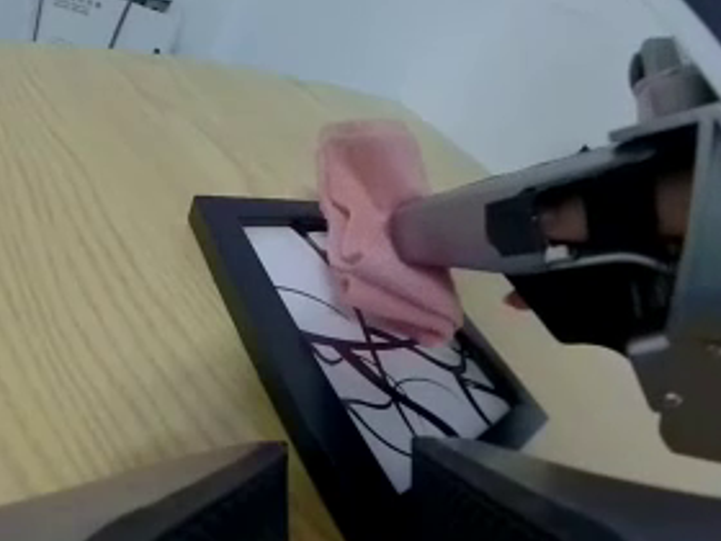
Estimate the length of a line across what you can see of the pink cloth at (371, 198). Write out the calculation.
Actual size ≈ 10.1 cm
Endpoints: (351, 122), (408, 339)
Size in pixels = √((408 - 351)² + (339 - 122)²) = 224 px
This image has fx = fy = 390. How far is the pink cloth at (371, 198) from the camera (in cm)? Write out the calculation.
Distance = focal length · actual size / size in pixels = 390 · 10.1 / 224 = 17.6 cm
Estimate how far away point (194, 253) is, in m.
0.157
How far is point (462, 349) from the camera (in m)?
0.174
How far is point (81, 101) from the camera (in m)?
0.199
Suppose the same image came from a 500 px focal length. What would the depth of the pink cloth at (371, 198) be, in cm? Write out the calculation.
Distance = focal length · actual size / size in pixels = 500 · 10.1 / 224 = 22.5 cm
